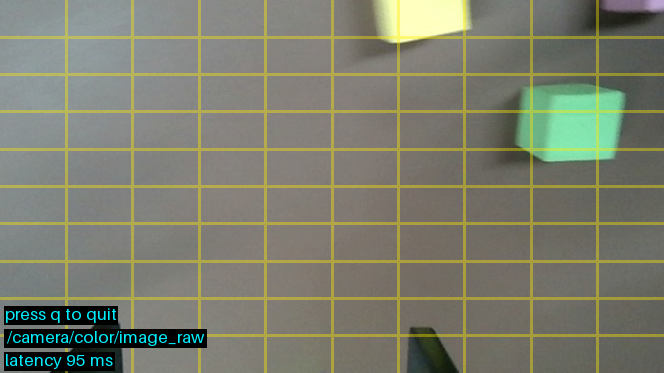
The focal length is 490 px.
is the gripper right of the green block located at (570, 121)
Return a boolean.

false

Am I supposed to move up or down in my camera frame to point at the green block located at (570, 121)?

up

